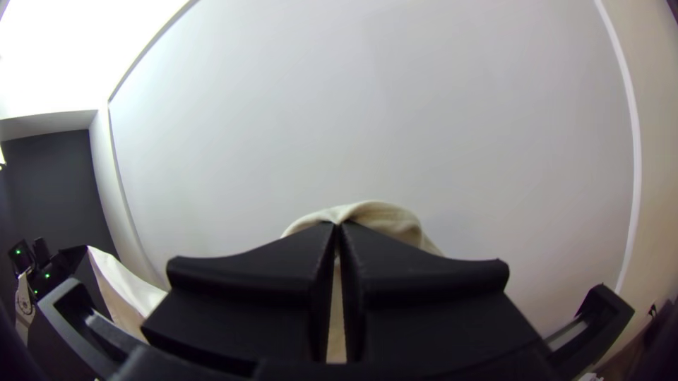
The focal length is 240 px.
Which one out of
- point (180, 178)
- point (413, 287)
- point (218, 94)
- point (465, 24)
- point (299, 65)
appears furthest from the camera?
point (180, 178)

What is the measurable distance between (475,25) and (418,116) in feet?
0.75

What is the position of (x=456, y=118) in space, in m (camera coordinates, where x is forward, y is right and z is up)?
(0.409, 0.217, 0.081)

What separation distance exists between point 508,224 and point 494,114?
8.96 inches

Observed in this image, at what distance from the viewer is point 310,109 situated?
490 mm

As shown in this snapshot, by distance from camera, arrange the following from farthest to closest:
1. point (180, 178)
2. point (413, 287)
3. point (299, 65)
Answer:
point (180, 178) > point (299, 65) > point (413, 287)

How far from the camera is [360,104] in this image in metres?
0.46

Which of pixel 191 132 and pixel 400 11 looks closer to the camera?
pixel 400 11

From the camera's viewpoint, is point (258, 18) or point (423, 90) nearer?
point (423, 90)

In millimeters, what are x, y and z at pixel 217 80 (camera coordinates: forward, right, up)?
(550, -317, 213)

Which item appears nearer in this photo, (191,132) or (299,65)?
(299,65)

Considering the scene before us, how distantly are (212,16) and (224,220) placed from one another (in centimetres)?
58.8

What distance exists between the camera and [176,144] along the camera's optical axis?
63.5cm

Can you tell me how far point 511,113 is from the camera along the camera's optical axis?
37.2 cm

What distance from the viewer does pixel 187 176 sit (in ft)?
2.10

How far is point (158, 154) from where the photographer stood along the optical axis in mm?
676

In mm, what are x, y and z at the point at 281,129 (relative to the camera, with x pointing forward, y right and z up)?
(518, -127, 71)

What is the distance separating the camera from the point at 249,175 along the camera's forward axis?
564 mm

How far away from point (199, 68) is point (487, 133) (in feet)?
2.38

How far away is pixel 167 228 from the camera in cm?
72.1

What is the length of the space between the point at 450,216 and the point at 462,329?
0.46 meters

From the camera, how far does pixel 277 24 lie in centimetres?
47.9

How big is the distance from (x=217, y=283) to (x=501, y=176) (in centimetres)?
49.4
